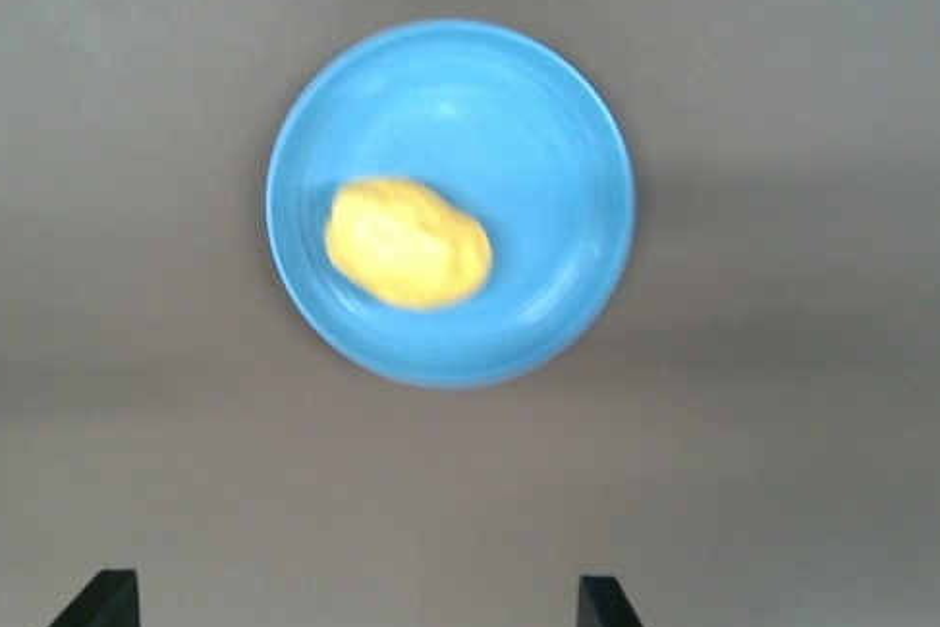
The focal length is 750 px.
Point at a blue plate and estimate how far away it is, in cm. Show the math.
Pixel: (458, 107)
Opposite edges: (450, 20), (450, 386)
Span in the image = 386 - 20 = 366 px
Actual span: about 20.2 cm
Depth = focal length * actual span / span in the image = 750 * 20.2 / 366 = 41.4 cm
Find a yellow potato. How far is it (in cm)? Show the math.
Pixel: (412, 247)
Opposite edges: (334, 197), (475, 291)
Span in the image = sqrt((475 - 334)^2 + (291 - 197)^2) = 169 px
Actual span: about 9.0 cm
Depth = focal length * actual span / span in the image = 750 * 9.0 / 169 = 39.9 cm
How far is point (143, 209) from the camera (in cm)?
43.6
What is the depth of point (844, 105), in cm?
40.8
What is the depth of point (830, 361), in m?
0.452
